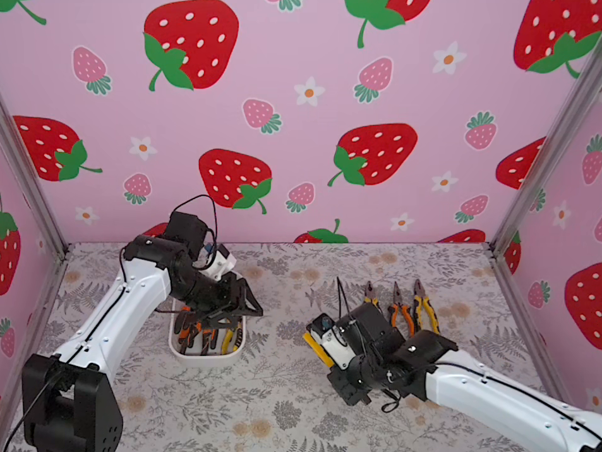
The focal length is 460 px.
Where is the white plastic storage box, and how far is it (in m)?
(185, 360), 0.972 m
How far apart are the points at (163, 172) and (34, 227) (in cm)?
37.2
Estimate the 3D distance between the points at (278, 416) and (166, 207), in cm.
59.3
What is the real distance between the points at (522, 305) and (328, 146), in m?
0.64
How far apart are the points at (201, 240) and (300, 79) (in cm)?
43.4
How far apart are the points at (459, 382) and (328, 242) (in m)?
0.76
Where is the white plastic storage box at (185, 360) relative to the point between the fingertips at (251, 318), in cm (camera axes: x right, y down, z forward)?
-14.0, 9.5, 13.0
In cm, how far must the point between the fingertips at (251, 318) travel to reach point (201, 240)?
18.2
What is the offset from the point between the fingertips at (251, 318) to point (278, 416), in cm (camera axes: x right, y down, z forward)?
5.4, 20.3, 9.2
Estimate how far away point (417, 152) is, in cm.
105.7
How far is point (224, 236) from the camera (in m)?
1.25
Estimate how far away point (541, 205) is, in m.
1.09
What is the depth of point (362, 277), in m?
1.17
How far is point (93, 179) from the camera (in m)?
1.11
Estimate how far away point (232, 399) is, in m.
0.96
